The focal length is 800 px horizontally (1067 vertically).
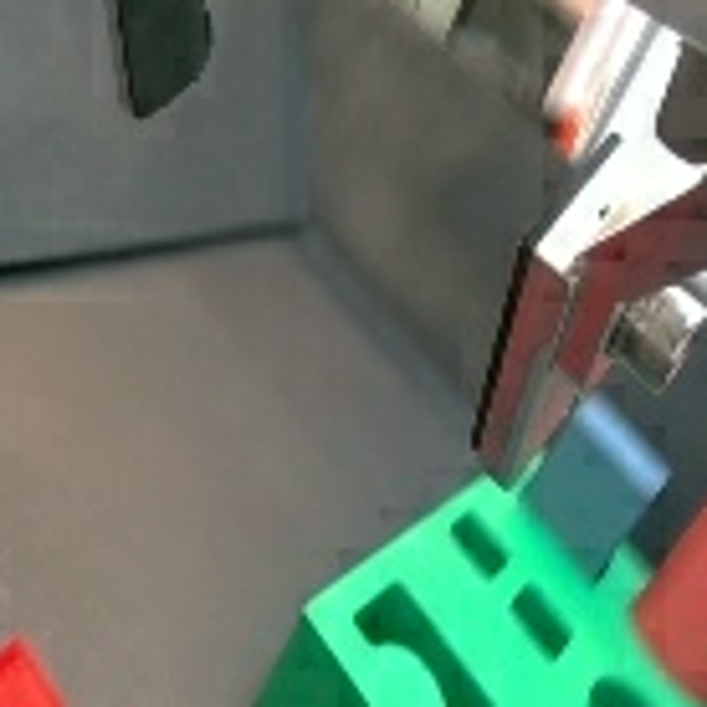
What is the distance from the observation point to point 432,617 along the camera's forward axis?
1.135ft

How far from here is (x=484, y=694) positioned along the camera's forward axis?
0.33 m

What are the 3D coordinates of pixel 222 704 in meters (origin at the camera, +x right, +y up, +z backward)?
(-0.054, -0.109, -0.325)

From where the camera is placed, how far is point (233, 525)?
1.290ft

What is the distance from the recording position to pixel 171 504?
14.95 inches

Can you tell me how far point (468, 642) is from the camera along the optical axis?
348 mm

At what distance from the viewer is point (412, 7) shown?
1.978 feet

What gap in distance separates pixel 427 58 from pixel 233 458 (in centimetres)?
29.5

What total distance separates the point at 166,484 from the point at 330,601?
4.32 inches

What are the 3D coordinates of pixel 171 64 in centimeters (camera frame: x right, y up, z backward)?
(-3.6, 4.3, -15.6)

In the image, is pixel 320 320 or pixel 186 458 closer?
pixel 186 458

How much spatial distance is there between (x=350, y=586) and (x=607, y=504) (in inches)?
6.19

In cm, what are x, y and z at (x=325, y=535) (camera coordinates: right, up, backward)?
(-1.6, -7.3, -42.3)

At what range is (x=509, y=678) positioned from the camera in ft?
1.14

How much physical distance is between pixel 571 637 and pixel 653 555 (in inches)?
6.28

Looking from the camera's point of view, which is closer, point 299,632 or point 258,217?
point 299,632

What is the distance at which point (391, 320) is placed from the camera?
24.19 inches

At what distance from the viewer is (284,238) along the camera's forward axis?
61.4 centimetres

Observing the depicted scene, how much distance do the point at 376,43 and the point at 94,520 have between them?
1.245 ft

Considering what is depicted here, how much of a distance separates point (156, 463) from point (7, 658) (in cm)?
21.5

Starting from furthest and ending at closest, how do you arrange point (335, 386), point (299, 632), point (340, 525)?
point (335, 386), point (340, 525), point (299, 632)

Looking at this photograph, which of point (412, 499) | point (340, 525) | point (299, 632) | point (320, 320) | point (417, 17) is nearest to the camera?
point (299, 632)

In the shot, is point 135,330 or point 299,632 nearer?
point 299,632
